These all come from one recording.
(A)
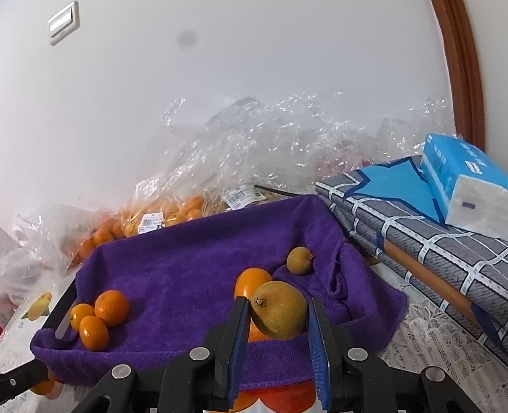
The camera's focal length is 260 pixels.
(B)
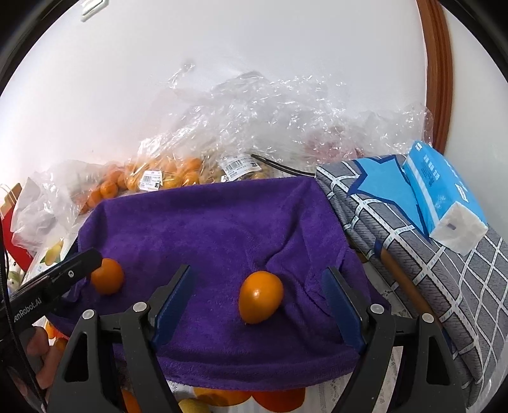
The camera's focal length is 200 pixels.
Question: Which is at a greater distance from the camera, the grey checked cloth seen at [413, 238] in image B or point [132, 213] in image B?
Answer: Point [132, 213] in image B

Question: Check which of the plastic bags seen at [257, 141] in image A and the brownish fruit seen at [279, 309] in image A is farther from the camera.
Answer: The plastic bags

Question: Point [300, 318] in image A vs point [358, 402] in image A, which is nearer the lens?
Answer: Point [358, 402] in image A

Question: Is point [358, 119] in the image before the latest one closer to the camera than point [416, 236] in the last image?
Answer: Nope

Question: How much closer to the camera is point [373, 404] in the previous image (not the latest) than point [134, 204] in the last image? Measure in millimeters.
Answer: 197 mm

